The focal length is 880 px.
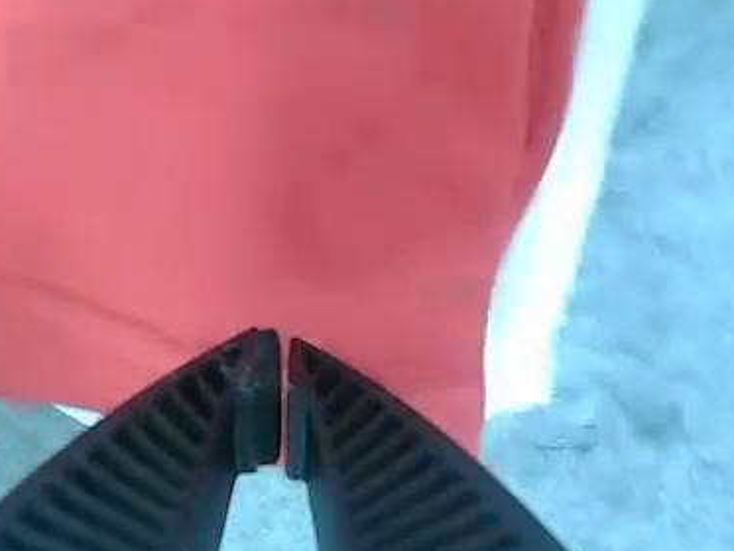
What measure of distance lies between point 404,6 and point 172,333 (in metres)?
0.09

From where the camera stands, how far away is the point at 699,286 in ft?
0.72

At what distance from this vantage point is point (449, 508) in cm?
9.8

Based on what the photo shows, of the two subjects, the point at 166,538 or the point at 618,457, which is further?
the point at 618,457

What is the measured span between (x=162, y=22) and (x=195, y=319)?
0.209ft

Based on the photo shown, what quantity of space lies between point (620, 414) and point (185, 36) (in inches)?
5.64

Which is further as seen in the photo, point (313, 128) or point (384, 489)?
point (313, 128)

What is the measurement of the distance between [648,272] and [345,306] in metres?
0.08

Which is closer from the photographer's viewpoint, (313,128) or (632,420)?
(313,128)

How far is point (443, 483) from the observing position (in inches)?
4.01

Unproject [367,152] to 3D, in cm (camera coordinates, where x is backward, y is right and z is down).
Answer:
(-18.4, 0.0, -2.6)

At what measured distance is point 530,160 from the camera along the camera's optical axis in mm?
189

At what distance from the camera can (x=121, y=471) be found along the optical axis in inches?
4.01

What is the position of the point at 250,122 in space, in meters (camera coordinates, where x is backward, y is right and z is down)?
(-0.180, -0.024, -0.031)

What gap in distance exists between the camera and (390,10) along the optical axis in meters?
0.17

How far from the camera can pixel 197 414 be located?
0.11 metres

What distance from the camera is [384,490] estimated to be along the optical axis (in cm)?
10.1

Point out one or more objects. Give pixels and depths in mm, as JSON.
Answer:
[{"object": "red shirt", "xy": [144, 36], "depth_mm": 174}]
